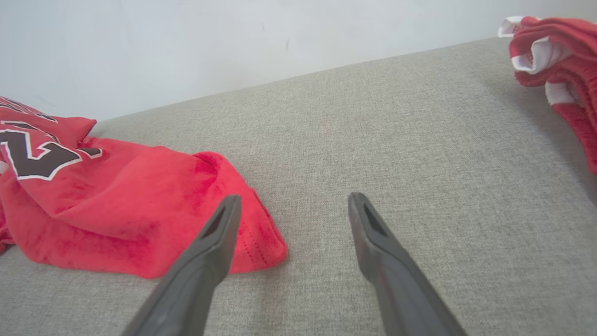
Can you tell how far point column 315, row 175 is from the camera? 0.173 m.
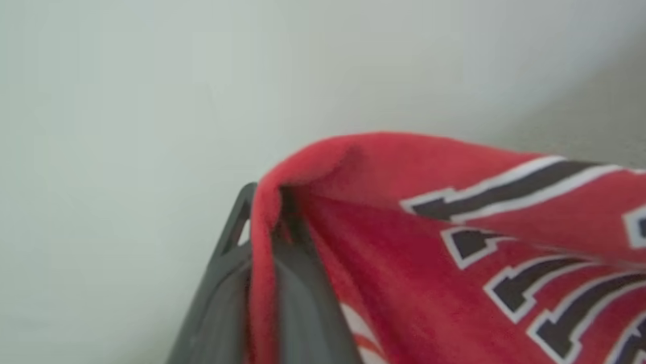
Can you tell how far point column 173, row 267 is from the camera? 0.394 m.
